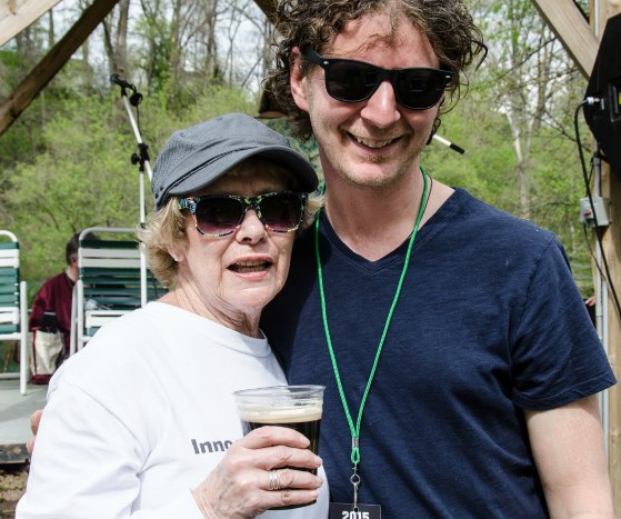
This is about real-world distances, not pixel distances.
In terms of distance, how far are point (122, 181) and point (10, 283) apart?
10.0 meters

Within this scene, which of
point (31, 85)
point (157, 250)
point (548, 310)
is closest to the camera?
point (548, 310)

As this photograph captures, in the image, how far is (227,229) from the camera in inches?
66.7

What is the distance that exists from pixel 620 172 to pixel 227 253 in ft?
10.3

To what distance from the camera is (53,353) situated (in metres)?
8.58

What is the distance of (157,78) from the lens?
2216cm

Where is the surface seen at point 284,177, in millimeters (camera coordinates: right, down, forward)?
(-57, -182, 1810)

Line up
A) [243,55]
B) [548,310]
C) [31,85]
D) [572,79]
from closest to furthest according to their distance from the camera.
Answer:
[548,310], [31,85], [572,79], [243,55]

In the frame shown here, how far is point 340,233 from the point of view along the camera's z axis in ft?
6.03

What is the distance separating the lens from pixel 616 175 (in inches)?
174

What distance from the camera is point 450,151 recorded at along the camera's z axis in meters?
18.9

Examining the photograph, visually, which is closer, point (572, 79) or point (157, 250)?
point (157, 250)

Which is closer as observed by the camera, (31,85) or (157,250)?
(157,250)

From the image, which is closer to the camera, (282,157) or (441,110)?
(282,157)

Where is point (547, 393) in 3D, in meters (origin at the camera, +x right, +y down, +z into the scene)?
(0.45, 0.26, 1.55)

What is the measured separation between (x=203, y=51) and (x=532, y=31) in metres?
11.0

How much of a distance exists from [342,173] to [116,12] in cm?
2275

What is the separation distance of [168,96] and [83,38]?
13.5 meters

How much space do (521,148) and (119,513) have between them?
2172 cm

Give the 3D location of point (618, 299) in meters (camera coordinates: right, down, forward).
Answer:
(1.70, 0.22, 4.48)

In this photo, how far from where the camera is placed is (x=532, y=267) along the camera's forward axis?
62.4 inches

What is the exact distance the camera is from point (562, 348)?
155 cm

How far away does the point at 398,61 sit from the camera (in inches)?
66.3
